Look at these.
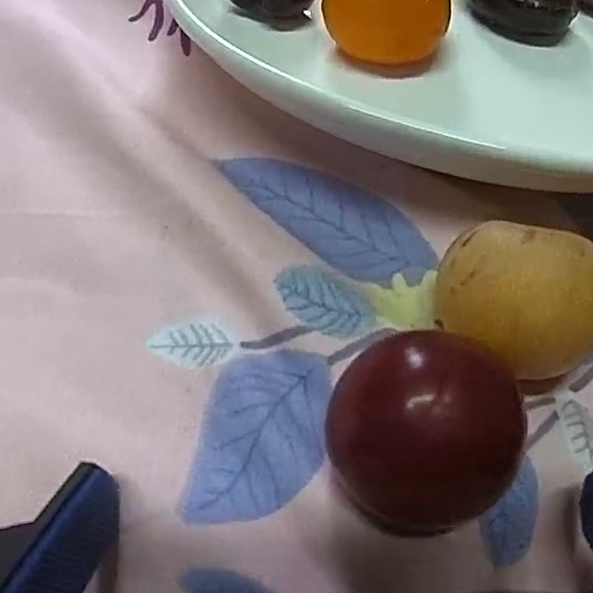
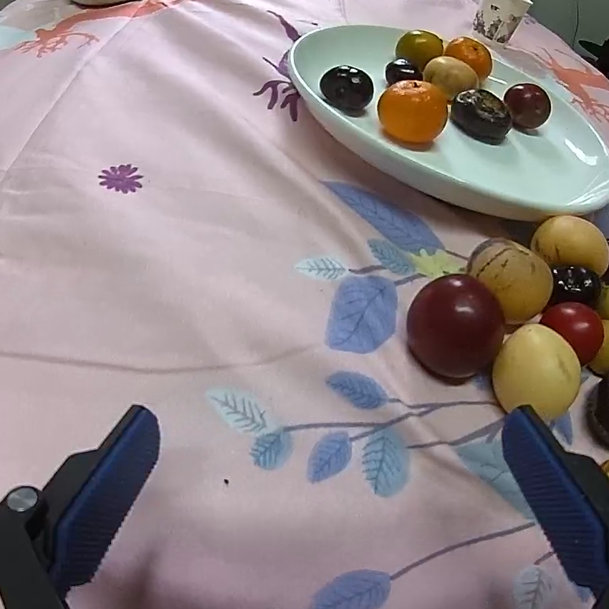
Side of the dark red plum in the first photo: right.
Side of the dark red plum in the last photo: right.
